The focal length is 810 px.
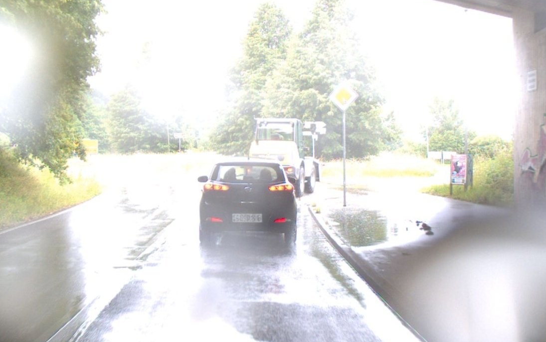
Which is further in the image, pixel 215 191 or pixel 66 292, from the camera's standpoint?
pixel 215 191

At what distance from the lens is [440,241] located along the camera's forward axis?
13.0m

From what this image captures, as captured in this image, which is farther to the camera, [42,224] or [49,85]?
[49,85]

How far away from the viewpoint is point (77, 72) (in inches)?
793

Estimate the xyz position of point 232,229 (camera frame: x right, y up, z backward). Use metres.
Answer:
(-0.68, -0.93, -13.36)

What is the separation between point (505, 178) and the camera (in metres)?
22.3

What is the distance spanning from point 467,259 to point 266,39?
5169 cm

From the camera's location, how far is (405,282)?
9.15m

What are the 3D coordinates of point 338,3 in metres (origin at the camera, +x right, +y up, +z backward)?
(4.27, 10.42, -52.63)

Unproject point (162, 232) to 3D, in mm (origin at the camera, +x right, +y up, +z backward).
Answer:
(-2122, -1131, -15394)

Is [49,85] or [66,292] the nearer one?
[66,292]

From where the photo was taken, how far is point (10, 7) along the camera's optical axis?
15348 millimetres

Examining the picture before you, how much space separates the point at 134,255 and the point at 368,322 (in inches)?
210

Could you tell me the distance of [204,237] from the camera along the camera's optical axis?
13.3 metres

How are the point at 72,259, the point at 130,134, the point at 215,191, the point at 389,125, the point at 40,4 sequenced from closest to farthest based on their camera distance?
the point at 72,259 → the point at 215,191 → the point at 40,4 → the point at 389,125 → the point at 130,134

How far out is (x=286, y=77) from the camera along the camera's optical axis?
5253 cm

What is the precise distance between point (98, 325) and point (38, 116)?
14581 mm

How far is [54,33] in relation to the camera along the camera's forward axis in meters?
17.8

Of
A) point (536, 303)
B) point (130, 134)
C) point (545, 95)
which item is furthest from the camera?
point (130, 134)

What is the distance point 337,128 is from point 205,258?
40918mm

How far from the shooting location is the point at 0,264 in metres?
11.1

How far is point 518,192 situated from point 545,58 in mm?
3210

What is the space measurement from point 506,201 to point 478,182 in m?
6.26
